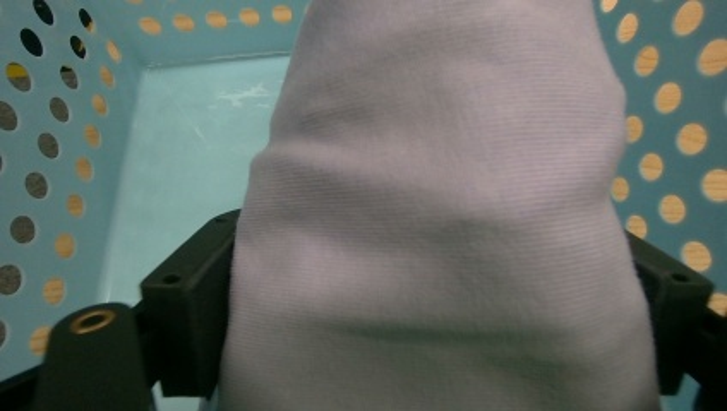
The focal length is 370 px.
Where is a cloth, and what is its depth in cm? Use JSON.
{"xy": [438, 213], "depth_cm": 4.8}
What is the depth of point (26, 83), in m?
0.117
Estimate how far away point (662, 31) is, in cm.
11.1
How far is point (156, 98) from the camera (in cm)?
17.6
